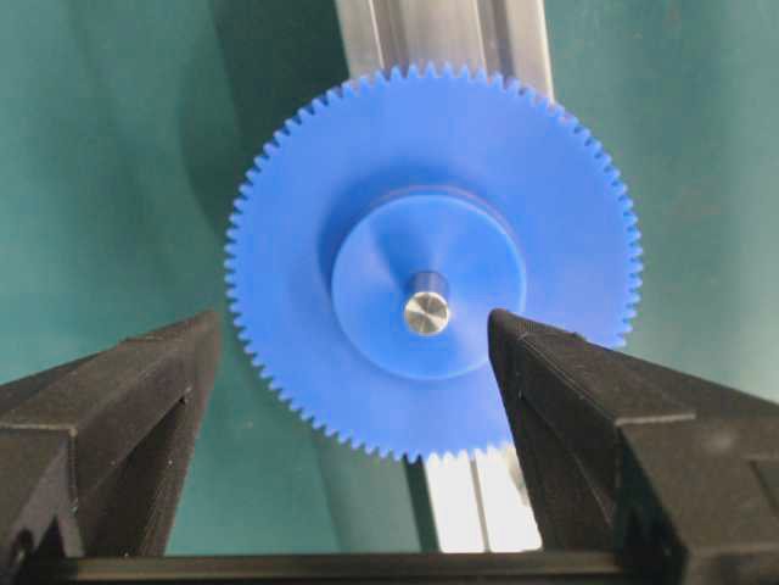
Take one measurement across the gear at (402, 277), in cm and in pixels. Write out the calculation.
Physical size ≈ 11.5 cm
Opposite edges: (273, 387), (580, 126)
Apparent size = √((580 − 273)² + (387 − 126)²) = 403 px
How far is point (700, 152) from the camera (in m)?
0.253
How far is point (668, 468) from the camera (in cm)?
8.8
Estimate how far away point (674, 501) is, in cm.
8.6
